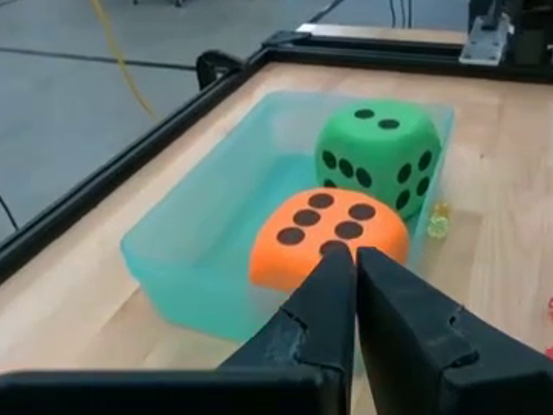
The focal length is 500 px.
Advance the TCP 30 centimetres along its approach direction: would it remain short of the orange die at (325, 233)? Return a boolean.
False
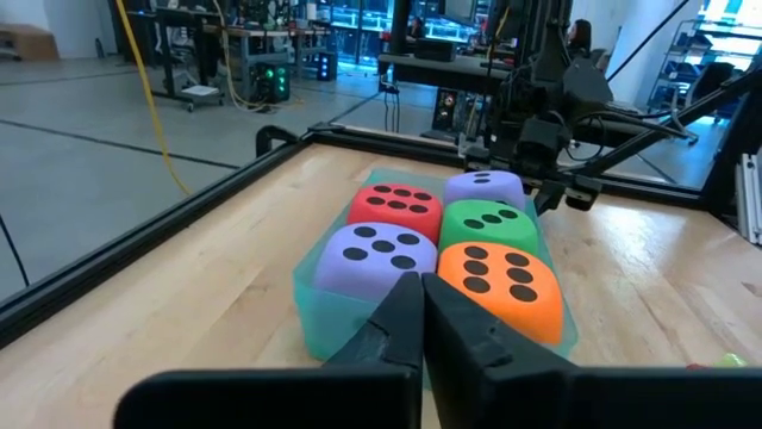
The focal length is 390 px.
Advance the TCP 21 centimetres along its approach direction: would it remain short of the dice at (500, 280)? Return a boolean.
False
